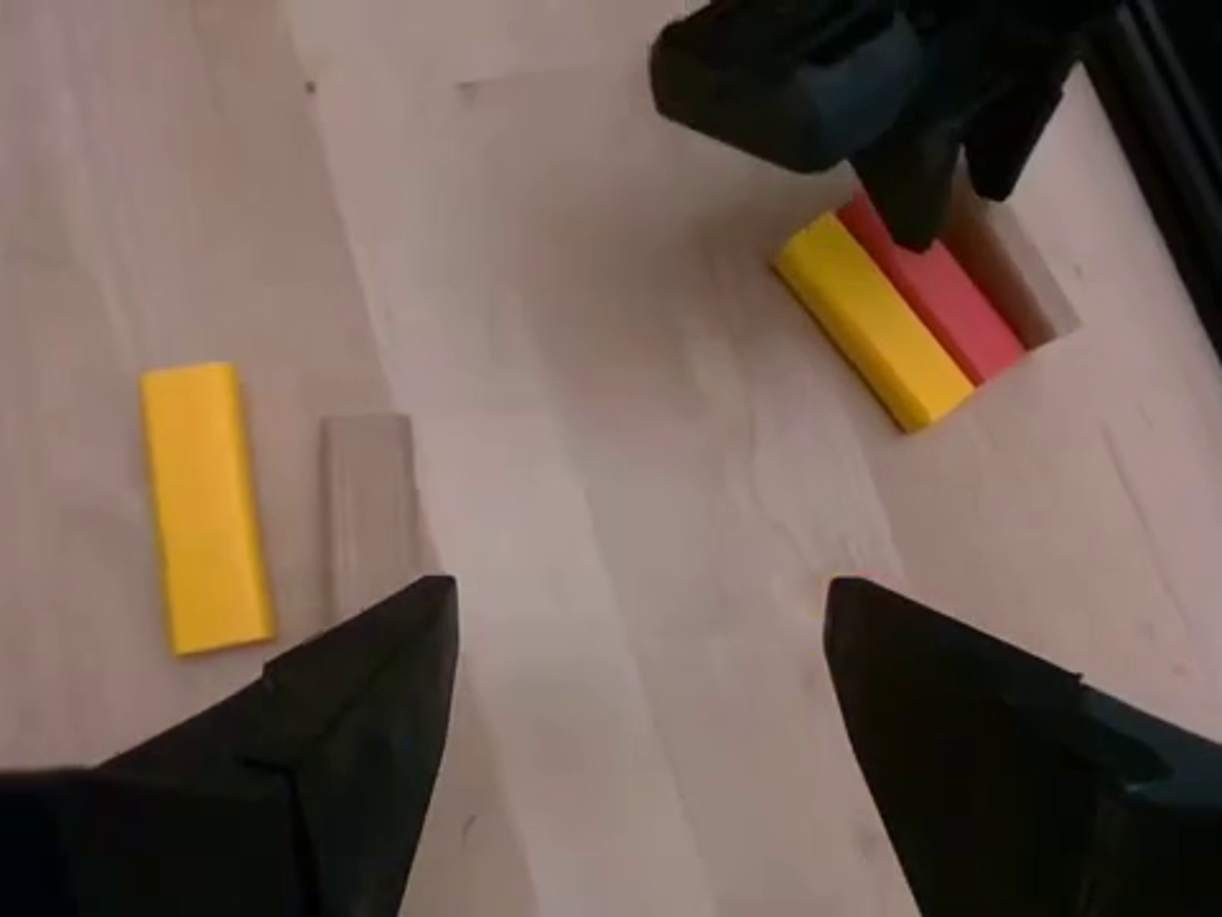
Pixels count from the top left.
In this photo, of the red block at (950,304) and the yellow block at (220,607), the one closer to the camera is the yellow block.
The physical width of the yellow block at (220,607) comes out to 2.3cm.
Measured along its longest side, the yellow block at (220,607) is about 7.3cm.
The vector from the red block at (950,304) to the yellow block at (220,607) has a length of 23.9cm.
